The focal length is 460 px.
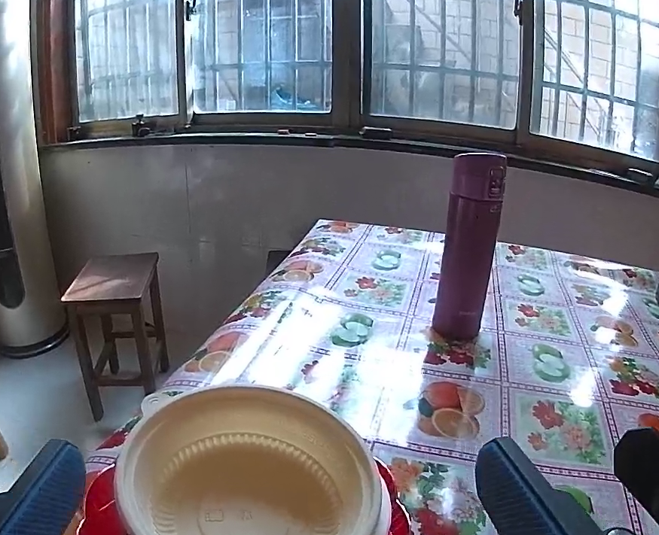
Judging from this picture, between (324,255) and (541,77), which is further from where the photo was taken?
(541,77)

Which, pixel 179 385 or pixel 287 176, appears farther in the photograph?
pixel 287 176

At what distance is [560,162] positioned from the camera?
1445 millimetres

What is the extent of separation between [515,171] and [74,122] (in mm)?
1854

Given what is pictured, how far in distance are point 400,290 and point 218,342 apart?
290 mm

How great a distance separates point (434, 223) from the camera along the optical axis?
1.515 meters

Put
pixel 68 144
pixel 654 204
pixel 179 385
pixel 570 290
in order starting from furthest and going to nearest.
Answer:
pixel 68 144 > pixel 654 204 > pixel 570 290 > pixel 179 385

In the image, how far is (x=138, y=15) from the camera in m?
1.682

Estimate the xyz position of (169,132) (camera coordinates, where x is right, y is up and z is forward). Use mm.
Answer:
(-620, 549, 1714)

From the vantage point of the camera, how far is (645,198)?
4.236 feet

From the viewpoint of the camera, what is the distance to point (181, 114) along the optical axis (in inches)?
67.22

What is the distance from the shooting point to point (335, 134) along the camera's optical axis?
158.2cm

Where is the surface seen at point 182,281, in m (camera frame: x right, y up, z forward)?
(-0.605, -0.055, 1.851)

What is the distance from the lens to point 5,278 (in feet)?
5.136

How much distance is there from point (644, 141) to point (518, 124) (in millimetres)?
574

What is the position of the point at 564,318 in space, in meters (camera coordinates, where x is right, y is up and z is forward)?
(0.342, -0.067, 0.608)

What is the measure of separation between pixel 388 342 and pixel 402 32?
4.614 feet

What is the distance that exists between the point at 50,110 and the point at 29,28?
420 millimetres

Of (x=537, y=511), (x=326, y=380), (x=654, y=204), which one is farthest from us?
(x=654, y=204)

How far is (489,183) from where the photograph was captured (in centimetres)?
47.0

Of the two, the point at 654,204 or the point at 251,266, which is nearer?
the point at 654,204

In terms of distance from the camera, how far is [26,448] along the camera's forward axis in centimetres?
120.0

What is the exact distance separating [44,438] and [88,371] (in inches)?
11.64
